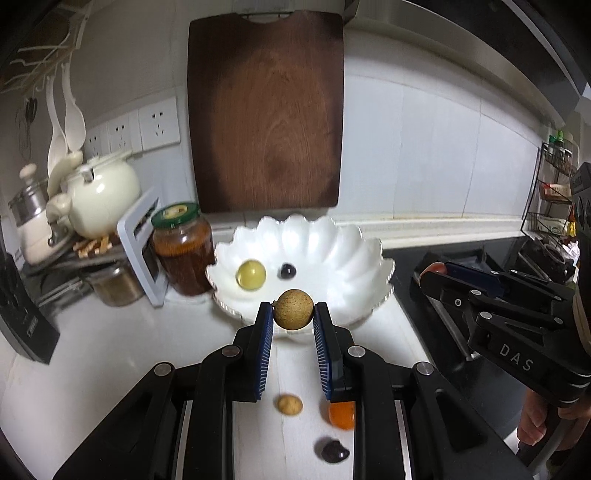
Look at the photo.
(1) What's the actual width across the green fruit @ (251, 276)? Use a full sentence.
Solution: A grasp on the green fruit @ (251, 276) requires a jaw opening of about 0.050 m.
